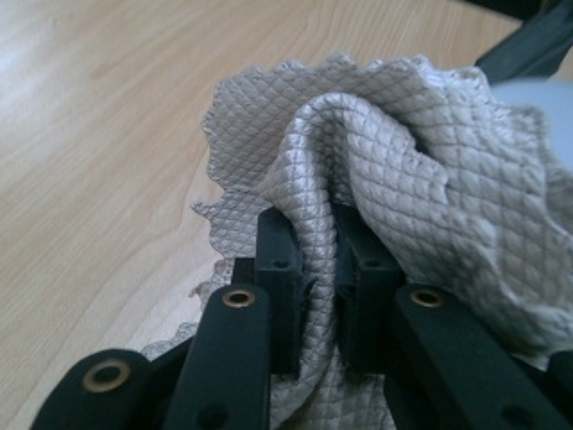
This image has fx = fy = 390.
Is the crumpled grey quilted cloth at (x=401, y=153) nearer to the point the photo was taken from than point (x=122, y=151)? yes
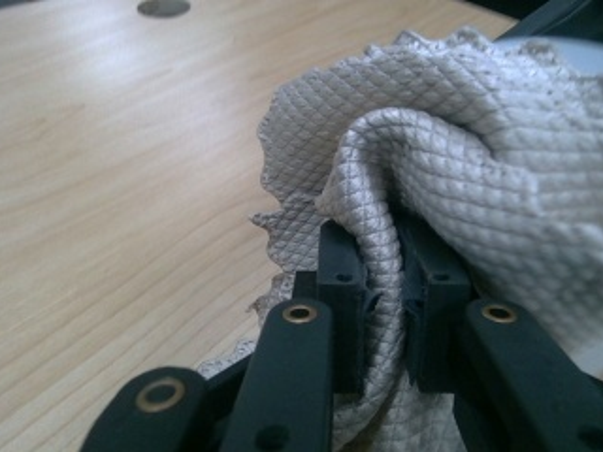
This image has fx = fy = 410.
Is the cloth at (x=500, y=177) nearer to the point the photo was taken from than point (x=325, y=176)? yes
